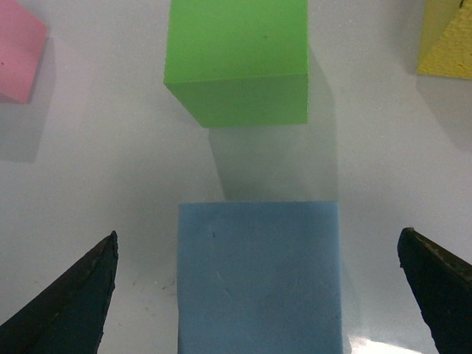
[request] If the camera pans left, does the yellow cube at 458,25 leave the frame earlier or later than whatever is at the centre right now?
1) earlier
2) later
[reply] 1
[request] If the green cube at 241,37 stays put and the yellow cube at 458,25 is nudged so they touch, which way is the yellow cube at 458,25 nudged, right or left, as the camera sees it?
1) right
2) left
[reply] 2
